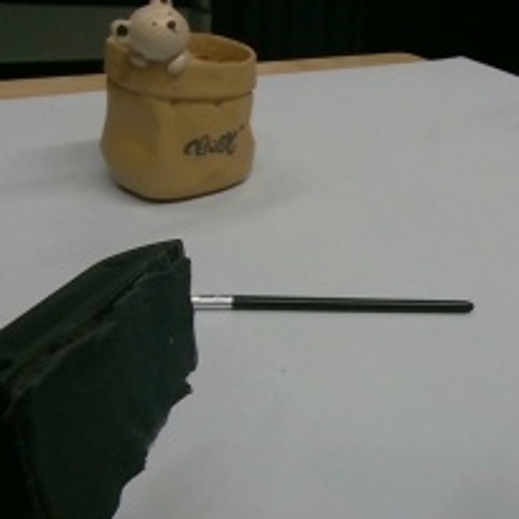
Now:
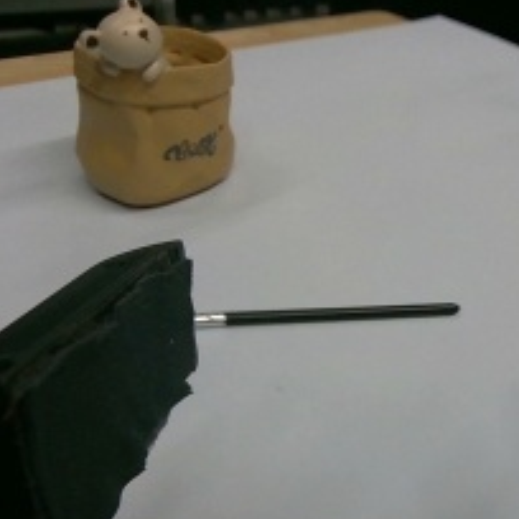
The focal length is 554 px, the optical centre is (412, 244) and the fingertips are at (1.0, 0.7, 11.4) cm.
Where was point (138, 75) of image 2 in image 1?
[164, 66]
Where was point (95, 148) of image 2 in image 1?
[118, 141]
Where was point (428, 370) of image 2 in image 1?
[439, 362]
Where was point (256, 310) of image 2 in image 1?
[265, 295]
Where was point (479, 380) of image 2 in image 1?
[491, 375]
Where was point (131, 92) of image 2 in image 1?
[155, 84]
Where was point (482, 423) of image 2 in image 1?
[493, 417]
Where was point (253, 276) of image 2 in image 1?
[264, 266]
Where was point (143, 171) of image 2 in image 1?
[163, 164]
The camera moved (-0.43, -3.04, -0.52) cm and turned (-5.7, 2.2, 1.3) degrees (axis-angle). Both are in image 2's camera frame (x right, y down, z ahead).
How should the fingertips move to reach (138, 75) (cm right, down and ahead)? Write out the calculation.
In image 1: (164, 66)
Lens distortion: small
With the camera's turn undone = (164, 66) rotated by (5.7, -2.2, -1.3) degrees = (123, 5)
Parallax in y = 5 - 75 = -70 px
Pixels from centre = 5 - 244 = -239 px
Depth = (focal length · move down - pixels from centre · move ahead) / parallax = (554 · (-3.04) - (-239) · (-0.52)) / (-70) = (-1684.16 - 124.28) / (-70) = -1808.44 / (-70) = 25.8 cm
Right of the camera = (x - centre x) · depth / focal length = (138 - 412) · 25.8 / 554 = -12.8 cm
Down from the camera = (y - centre y) · depth / focal length = (75 - 244) · 25.8 / 554 = -7.9 cm
Offset = (right, down, depth) - fingertips = (-12.8, -7.9, 25.8) - (1.0, 0.7, 11.4) = (-13.8, -8.6, 14.4) cm
Would closing now pinch that exact spot? no
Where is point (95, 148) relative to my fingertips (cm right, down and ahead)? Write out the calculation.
In image 1: (118, 141)
Lens distortion: small
With the camera's turn undone = (118, 141) rotated by (5.7, -2.2, -1.3) degrees = (80, 87)
Parallax in y = 87 - 148 = -61 px
Pixels from centre = 87 - 244 = -157 px
Depth = (focal length · move down - pixels from centre · move ahead) / parallax = (554 · (-3.04) - (-157) · (-0.52)) / (-61) = (-1684.16 - 81.64) / (-61) = -1765.8 / (-61) = 28.9 cm
Right of the camera ≈ -16.7 cm
Down from the camera ≈ -5.1 cm
Offset = (right, down, depth) - fingertips = (-16.7, -5.1, 28.9) - (1.0, 0.7, 11.4) = (-17.7, -5.8, 17.5) cm
Would closing now pinch that exact spot? no
